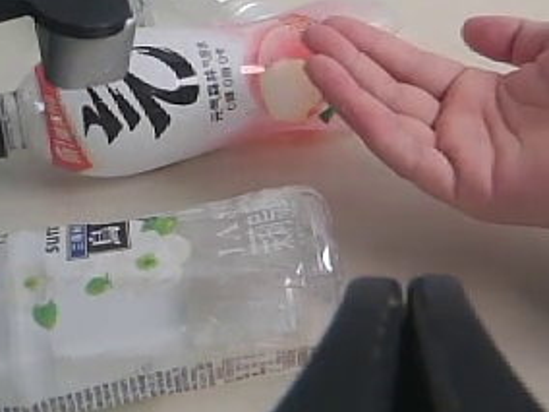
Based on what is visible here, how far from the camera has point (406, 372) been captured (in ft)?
0.331

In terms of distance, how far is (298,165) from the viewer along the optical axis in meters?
0.473

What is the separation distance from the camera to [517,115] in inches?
13.06

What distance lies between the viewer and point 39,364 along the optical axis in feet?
1.076

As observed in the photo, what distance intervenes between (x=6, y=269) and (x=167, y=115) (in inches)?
4.65

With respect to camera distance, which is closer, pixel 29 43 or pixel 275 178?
pixel 275 178

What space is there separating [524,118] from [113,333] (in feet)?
0.517

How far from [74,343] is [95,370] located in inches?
0.46

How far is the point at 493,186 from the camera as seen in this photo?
12.93 inches

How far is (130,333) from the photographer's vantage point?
0.335 metres

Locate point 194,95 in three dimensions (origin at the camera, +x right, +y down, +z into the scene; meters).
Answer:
(-0.036, -0.049, 0.431)

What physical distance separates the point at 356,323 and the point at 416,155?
0.789ft

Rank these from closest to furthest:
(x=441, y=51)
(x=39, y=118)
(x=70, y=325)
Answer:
(x=70, y=325)
(x=39, y=118)
(x=441, y=51)

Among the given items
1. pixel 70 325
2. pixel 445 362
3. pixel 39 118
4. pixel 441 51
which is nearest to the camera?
pixel 445 362

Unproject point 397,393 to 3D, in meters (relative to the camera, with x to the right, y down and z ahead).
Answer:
(0.012, 0.019, 0.098)

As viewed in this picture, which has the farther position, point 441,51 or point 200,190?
point 441,51

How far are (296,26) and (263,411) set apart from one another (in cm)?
18.6

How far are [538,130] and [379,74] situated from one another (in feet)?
0.221

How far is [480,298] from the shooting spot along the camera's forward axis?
0.398 meters

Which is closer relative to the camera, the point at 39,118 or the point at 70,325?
the point at 70,325

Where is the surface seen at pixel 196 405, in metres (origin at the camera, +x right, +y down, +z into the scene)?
(-0.027, 0.071, 0.364)

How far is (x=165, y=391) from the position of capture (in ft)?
1.151

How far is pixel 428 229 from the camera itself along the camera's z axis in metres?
0.433
